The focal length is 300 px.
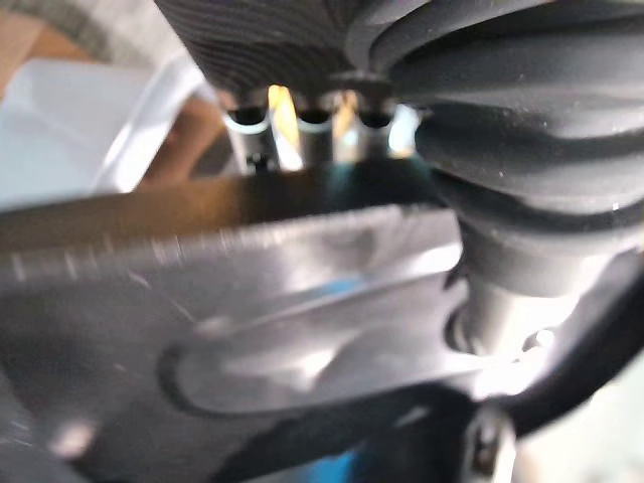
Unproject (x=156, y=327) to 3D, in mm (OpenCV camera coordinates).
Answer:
(-57, 25, 98)

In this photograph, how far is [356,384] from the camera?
0.145 meters

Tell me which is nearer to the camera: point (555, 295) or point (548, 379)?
point (555, 295)

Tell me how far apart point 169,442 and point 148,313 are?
6.4 cm

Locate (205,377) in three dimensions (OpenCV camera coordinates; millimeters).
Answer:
(-46, 47, 111)

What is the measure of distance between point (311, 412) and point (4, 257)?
12.4cm

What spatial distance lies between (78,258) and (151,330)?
30 mm

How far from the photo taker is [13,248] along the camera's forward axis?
0.075 m

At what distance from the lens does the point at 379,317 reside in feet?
0.411

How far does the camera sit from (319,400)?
0.141 metres

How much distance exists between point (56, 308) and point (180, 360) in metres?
0.038

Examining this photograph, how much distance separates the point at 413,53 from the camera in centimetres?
6.1

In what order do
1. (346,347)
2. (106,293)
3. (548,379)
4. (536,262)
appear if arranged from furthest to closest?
(548,379), (346,347), (106,293), (536,262)

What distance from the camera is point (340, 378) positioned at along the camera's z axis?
13.9 centimetres

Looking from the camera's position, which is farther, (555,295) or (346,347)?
(346,347)

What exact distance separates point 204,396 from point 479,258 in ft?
0.352

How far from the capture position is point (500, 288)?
72 millimetres

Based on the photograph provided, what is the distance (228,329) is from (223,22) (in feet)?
0.294

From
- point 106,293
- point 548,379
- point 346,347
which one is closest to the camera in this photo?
point 106,293

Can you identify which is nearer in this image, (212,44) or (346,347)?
(212,44)

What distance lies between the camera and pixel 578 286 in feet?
0.220

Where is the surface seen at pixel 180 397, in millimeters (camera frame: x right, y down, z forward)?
(-55, 54, 112)

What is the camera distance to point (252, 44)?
74mm
